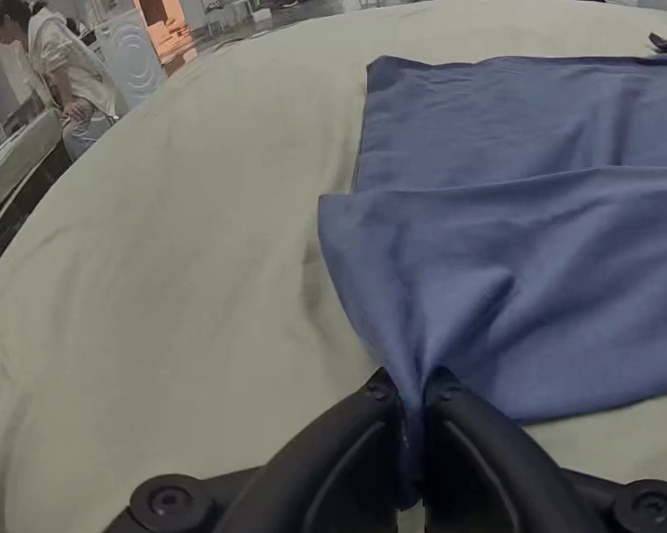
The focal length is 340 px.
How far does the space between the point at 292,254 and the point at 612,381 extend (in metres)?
0.174

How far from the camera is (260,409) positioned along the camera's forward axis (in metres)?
0.143

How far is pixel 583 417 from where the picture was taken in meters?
0.100

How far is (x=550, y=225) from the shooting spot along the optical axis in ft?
0.473

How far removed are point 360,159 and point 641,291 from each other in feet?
0.651

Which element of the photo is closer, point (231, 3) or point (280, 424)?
point (280, 424)

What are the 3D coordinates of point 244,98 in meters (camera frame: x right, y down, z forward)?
(-0.132, -0.223, 0.417)

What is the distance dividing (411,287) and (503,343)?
4.5cm

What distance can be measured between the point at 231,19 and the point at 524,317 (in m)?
6.761

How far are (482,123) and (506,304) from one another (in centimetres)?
16.1

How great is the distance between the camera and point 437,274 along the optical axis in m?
0.141

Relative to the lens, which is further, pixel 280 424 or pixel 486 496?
pixel 280 424

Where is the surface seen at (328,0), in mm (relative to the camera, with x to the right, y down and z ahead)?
(-352, -4450, 4541)

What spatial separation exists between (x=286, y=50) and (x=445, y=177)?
1.792 ft

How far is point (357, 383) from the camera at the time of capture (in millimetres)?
137

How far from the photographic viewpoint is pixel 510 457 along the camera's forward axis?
6.5cm

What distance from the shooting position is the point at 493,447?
0.068 m

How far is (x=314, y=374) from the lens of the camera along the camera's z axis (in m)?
0.146

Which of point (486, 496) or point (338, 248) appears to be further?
point (338, 248)

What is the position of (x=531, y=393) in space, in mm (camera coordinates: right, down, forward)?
(75, 53, 111)

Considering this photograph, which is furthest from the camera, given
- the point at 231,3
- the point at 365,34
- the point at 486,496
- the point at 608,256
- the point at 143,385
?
the point at 231,3

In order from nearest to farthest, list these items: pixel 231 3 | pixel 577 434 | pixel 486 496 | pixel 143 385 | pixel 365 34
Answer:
pixel 486 496
pixel 577 434
pixel 143 385
pixel 365 34
pixel 231 3

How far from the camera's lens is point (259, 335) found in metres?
0.167
